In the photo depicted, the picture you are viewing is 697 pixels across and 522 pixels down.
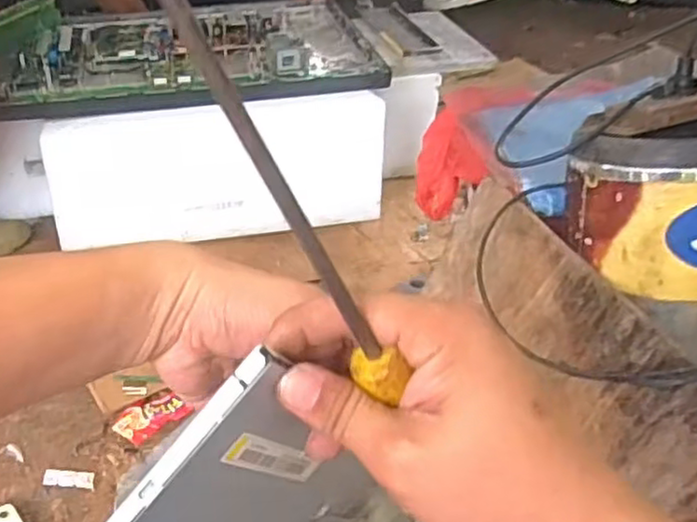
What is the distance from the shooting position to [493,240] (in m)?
1.107

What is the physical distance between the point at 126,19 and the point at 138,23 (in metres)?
0.068

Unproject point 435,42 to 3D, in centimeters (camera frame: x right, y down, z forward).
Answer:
(22.5, -60.6, 199.4)

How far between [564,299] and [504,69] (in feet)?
6.235

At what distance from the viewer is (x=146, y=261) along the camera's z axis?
284 millimetres

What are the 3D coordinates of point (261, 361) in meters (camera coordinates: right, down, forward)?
(-0.031, 0.036, 0.240)

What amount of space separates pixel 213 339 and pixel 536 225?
2.612ft

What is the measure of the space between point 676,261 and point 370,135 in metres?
0.894

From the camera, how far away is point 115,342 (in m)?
0.283

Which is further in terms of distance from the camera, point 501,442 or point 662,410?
point 662,410

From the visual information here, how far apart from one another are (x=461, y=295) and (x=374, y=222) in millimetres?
626

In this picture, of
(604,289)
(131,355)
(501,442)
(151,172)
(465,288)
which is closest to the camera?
(501,442)

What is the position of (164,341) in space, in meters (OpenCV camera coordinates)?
(-0.084, 0.037, 0.301)

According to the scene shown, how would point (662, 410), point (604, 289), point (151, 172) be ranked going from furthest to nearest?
point (151, 172) > point (604, 289) > point (662, 410)

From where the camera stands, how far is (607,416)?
89.6 centimetres

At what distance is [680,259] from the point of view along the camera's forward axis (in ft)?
2.973

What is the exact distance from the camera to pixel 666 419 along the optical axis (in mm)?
828

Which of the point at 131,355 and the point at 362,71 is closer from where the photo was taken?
the point at 131,355

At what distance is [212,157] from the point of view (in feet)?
5.292

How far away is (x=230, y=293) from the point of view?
0.293 metres

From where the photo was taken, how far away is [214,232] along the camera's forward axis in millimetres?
1684

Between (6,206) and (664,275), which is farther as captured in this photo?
(6,206)

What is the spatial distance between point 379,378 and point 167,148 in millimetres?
1416
